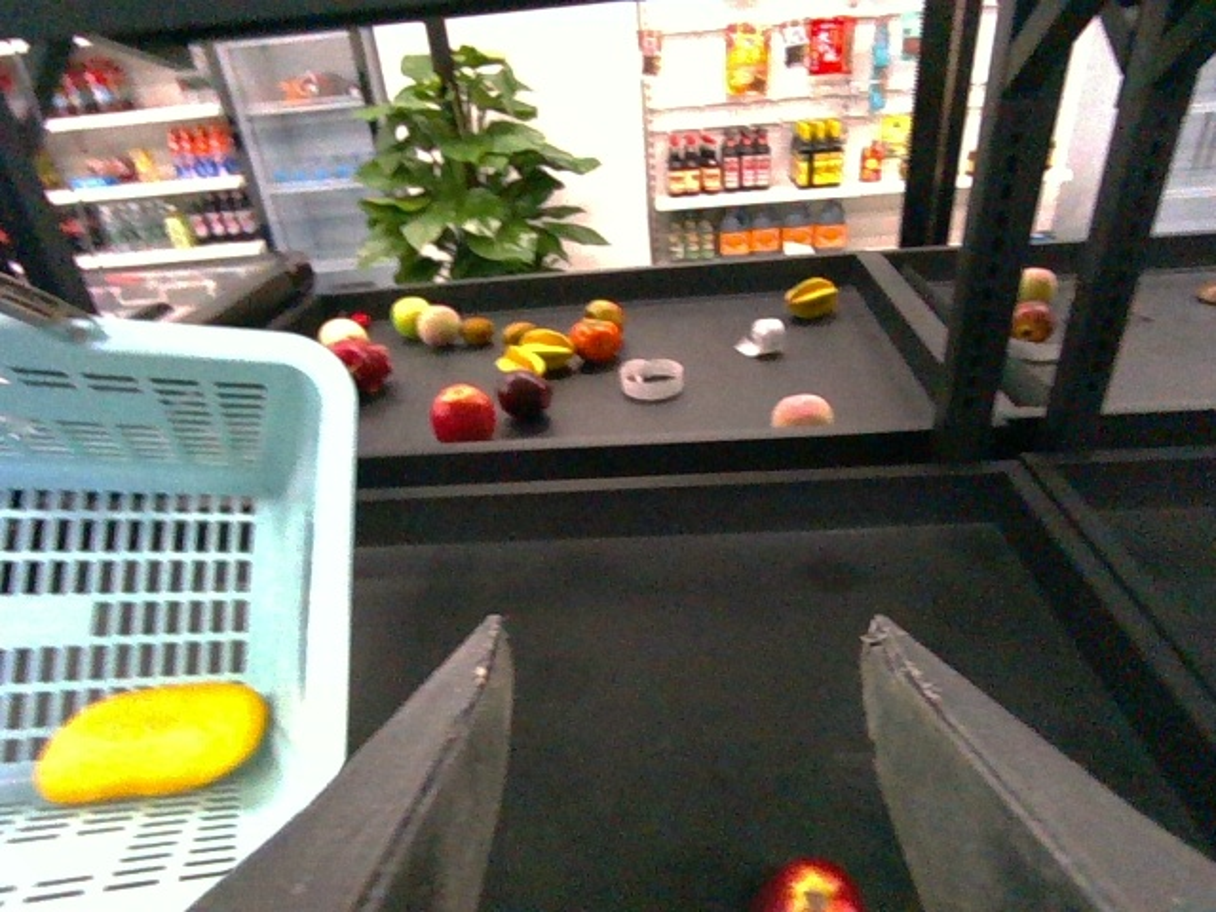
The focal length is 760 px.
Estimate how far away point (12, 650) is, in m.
0.472
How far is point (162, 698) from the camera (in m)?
0.459
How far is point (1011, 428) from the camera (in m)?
0.910
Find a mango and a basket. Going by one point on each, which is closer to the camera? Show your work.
Mango: at (154, 741), depth ≈ 43.8 cm
Basket: at (170, 494), depth ≈ 52.2 cm
Comparison: 43.8 < 52.2
Answer: mango
